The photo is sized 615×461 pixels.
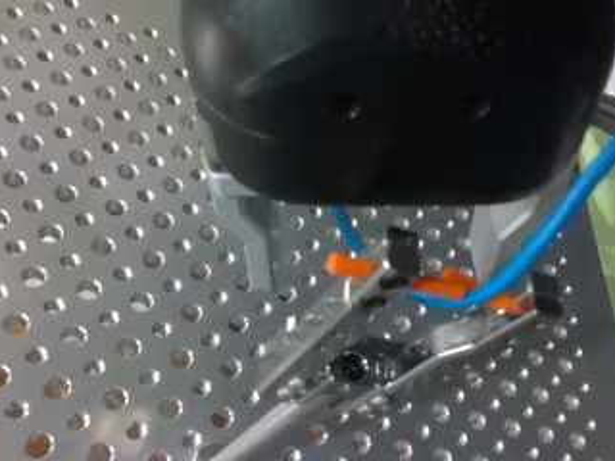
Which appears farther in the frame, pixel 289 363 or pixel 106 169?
pixel 106 169

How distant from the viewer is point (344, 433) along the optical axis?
24.2 centimetres

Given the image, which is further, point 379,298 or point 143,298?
point 143,298

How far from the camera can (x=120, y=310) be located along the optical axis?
0.767 ft

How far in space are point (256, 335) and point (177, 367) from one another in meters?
0.036

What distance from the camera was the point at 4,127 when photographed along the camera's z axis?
255mm

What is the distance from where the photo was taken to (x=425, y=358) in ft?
0.363

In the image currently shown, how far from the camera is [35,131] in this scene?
0.260m

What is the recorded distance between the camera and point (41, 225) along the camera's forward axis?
0.240 metres

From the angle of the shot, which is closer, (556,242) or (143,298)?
(143,298)

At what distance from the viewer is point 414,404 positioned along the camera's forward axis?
10.26 inches

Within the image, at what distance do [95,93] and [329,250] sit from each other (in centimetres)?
13.3

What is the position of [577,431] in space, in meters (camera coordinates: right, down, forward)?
(0.136, 0.102, 0.287)

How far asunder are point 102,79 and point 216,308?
0.126 meters

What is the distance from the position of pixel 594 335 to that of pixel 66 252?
0.917 feet

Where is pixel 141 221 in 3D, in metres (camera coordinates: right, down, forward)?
(-0.072, -0.004, 0.257)

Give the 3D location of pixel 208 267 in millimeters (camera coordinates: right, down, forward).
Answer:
(-43, 16, 258)

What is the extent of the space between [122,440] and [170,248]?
0.081 m

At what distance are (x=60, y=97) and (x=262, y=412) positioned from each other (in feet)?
0.550

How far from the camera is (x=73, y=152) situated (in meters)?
0.263

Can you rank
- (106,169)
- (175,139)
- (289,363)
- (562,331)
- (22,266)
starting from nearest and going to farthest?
1. (289,363)
2. (22,266)
3. (106,169)
4. (175,139)
5. (562,331)

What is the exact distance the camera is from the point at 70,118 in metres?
0.270

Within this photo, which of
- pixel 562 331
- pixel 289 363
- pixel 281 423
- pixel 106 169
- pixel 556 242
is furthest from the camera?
pixel 556 242
